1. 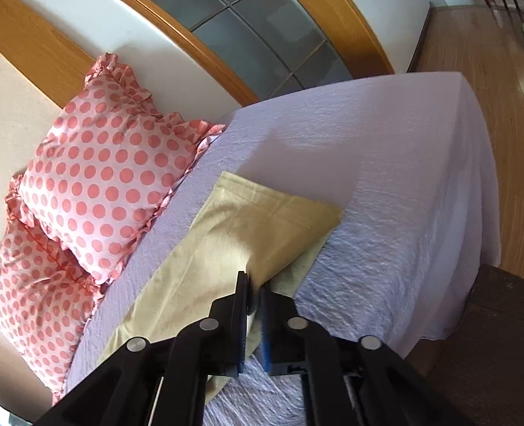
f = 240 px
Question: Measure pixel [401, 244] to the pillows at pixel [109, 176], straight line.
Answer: That's roughly 46 cm.

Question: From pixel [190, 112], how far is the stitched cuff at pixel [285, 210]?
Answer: Roughly 57 cm in a straight line.

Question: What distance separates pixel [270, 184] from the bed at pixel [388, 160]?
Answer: Around 11 cm.

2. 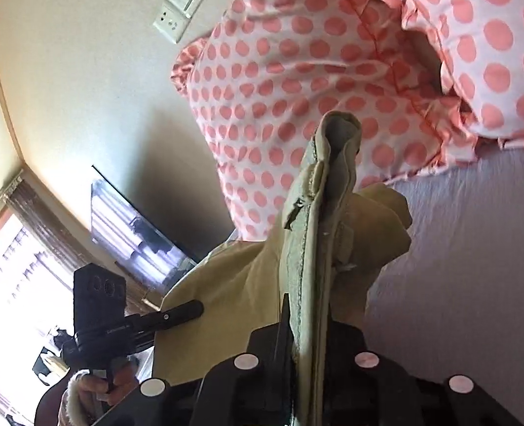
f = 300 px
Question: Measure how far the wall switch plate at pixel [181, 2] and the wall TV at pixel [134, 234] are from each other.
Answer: 93 cm or so.

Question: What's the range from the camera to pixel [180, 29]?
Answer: 56 cm.

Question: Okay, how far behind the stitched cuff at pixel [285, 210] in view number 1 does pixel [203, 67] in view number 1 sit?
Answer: 42 cm farther.

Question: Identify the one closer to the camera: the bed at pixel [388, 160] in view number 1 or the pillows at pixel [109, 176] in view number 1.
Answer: It's the bed.

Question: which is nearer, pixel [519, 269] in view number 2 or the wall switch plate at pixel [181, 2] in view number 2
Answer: Pixel [519, 269] in view number 2 is closest.

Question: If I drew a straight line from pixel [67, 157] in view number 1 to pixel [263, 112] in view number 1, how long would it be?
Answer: I'd say 41 cm.

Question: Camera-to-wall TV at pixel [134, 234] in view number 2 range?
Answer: Its depth is about 119 cm.

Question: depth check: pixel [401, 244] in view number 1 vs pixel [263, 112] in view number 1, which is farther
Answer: Looks like pixel [263, 112] in view number 1.

